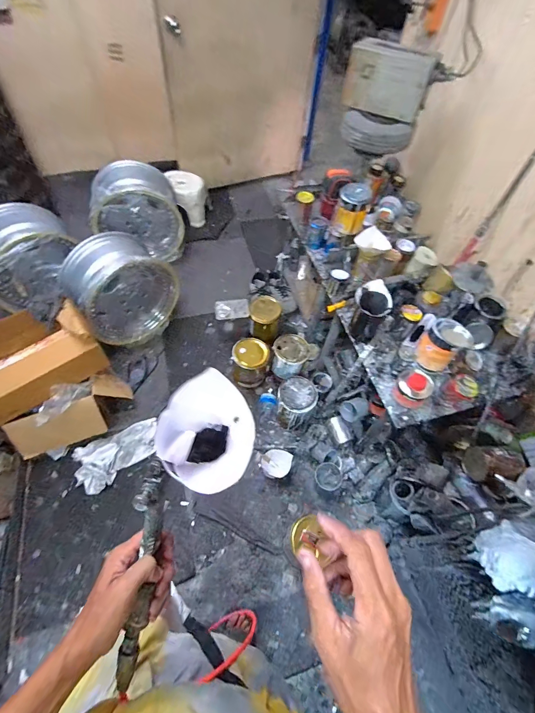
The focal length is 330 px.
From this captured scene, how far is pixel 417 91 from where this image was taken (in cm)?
99.7

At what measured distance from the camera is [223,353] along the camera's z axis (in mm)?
1640

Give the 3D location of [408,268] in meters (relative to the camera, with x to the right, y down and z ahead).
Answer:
(0.523, -0.328, 1.237)

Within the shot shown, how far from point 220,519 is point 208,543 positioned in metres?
0.088

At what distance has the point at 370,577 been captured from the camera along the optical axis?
270 mm

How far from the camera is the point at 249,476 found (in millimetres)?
1381

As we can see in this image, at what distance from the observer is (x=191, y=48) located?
1696 mm

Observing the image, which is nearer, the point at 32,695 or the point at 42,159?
the point at 32,695

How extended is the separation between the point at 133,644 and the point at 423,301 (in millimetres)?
1117

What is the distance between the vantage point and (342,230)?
1.204 m

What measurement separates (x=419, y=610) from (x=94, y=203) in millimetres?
2133

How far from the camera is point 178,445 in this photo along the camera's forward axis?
1.057 feet

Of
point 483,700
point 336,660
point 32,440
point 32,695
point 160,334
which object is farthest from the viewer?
point 160,334

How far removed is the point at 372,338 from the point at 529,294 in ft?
1.574

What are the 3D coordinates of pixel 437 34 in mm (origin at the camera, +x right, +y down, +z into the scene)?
(565, -1071, 1112)

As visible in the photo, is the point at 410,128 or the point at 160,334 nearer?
the point at 410,128

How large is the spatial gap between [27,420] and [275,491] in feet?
3.230

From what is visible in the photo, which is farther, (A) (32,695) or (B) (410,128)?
(B) (410,128)

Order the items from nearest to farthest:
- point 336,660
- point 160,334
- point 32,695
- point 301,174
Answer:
point 336,660 < point 32,695 < point 160,334 < point 301,174

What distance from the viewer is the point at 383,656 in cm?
25.1

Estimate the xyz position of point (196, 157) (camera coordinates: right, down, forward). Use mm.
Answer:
(-456, -1285, 2153)

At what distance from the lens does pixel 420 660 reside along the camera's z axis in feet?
3.560

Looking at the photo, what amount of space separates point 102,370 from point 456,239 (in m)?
1.440
